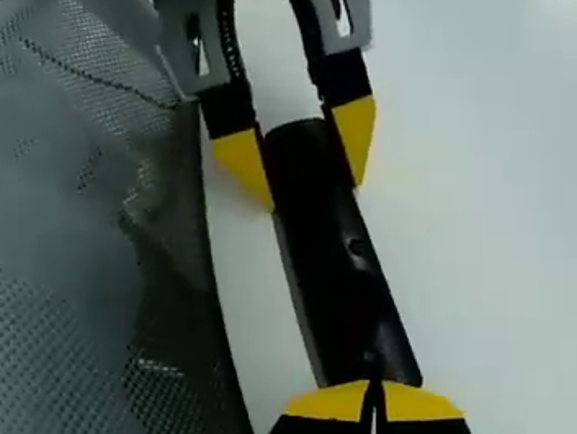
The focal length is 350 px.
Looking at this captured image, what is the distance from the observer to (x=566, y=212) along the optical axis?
0.483ft

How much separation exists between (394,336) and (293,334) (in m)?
0.046

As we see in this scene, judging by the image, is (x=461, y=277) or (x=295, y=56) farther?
(x=295, y=56)

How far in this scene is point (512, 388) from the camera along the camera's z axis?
0.116 meters

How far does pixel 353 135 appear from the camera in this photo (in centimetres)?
15.5

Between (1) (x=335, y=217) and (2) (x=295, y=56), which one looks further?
(2) (x=295, y=56)

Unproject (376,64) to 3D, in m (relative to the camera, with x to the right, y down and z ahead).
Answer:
(0.059, -0.110, 0.226)

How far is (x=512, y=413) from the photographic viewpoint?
111 mm

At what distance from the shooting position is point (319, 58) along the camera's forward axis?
0.138 metres

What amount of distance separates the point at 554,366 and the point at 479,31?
0.876 ft

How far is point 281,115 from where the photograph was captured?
0.708 feet

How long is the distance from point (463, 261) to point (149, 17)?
0.981 ft

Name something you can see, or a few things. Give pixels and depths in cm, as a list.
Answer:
- remote (329, 269): 14.8 cm
- table (564, 105): 18.2 cm

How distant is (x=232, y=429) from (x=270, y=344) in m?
0.046

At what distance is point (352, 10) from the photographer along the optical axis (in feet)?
0.417

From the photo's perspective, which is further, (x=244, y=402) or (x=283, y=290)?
(x=283, y=290)

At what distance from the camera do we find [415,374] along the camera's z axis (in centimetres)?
12.3

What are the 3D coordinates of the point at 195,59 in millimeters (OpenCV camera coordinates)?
(-43, -66, 135)
